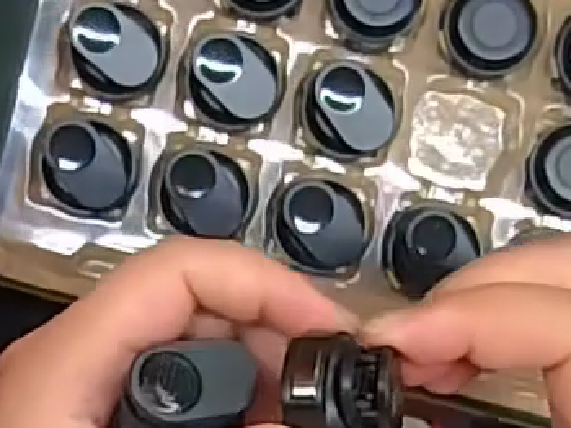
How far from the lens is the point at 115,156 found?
0.282 m

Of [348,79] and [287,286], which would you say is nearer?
[287,286]

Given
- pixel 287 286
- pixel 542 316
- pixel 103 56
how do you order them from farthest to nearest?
pixel 103 56 → pixel 287 286 → pixel 542 316

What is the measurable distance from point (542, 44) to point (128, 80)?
131 mm

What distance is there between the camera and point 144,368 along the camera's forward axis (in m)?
0.186

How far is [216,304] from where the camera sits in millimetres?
204

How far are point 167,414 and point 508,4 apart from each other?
0.176 metres

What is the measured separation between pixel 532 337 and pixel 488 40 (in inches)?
5.44

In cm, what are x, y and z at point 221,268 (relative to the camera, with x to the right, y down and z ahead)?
(-1.4, 1.2, 20.3)

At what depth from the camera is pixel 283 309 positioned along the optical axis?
0.670 ft

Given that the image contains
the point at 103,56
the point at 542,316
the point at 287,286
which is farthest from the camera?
the point at 103,56

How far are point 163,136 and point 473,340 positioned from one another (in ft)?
0.454

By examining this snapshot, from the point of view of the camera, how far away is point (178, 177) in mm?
278

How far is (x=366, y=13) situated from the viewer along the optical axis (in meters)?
0.292

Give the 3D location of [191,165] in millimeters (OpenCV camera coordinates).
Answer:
(-29, -15, 279)

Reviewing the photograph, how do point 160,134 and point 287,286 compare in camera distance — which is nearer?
point 287,286

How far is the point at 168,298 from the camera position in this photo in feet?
0.658

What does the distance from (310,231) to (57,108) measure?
0.288 ft

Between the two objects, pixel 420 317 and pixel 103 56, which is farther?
pixel 103 56

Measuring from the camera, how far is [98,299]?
19.7 cm

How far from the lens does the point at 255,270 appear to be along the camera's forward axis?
20.4cm

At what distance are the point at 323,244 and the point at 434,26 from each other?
0.078 metres

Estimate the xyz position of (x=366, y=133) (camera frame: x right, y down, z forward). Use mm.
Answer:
(25, -25, 283)
